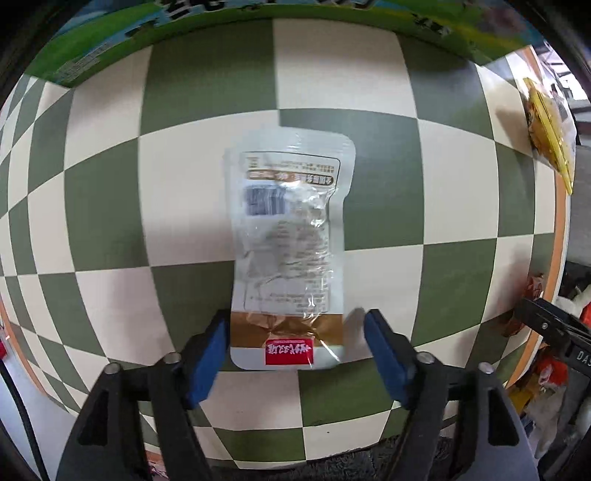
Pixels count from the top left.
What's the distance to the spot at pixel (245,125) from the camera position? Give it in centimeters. 9 centimeters.
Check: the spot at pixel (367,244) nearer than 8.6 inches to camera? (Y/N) Y.
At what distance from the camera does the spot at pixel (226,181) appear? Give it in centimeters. 9 centimeters.
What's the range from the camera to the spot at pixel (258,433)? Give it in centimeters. 14 centimeters.
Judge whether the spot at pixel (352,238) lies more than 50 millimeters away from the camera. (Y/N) Y.
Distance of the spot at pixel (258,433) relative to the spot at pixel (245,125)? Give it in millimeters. 212 millimeters.
